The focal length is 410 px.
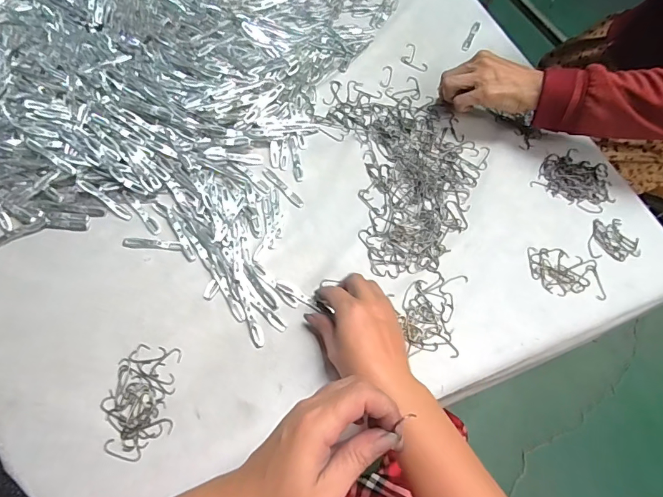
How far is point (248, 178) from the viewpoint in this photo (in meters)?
0.500

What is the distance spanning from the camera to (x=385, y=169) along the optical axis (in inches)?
20.73

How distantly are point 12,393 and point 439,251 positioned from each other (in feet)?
1.465

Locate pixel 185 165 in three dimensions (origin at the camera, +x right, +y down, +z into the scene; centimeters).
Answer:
(-17.5, -10.0, 49.3)

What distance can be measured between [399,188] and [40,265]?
0.406 metres

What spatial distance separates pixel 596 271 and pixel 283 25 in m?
0.558

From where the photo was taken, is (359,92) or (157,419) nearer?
(157,419)

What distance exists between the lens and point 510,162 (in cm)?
54.8

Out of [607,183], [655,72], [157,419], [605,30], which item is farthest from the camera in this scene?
[605,30]

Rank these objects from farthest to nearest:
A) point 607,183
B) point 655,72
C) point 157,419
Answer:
point 607,183, point 655,72, point 157,419

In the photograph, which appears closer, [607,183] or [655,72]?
[655,72]

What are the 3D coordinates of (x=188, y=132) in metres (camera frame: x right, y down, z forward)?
(-0.178, -0.144, 0.510)

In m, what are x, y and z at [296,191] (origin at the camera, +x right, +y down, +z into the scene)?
(-0.043, -0.069, 0.500)

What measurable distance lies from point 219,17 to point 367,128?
0.947 ft

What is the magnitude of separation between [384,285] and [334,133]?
0.723ft

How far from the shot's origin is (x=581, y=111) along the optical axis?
0.483m

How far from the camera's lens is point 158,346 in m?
0.408

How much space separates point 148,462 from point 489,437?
3.290 ft

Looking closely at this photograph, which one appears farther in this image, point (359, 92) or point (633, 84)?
point (359, 92)

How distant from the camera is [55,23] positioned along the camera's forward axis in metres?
0.567

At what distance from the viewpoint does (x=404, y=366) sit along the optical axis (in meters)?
0.360

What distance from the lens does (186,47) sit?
570mm

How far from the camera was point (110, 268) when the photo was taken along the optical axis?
1.422ft
